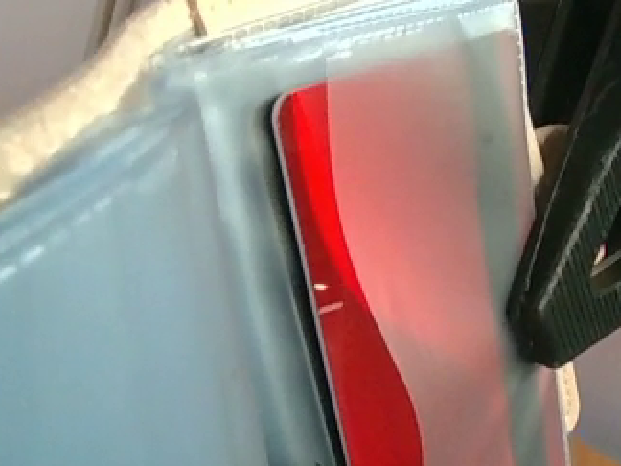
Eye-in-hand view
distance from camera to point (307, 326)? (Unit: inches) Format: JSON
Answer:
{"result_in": 3.5}
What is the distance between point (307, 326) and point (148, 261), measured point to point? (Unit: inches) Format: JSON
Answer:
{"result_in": 0.9}
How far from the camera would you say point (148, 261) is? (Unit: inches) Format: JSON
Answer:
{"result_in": 2.8}
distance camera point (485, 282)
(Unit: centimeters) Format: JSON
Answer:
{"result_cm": 11.2}
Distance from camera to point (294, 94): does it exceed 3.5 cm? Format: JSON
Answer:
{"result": true}
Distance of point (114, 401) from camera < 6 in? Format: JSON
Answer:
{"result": true}
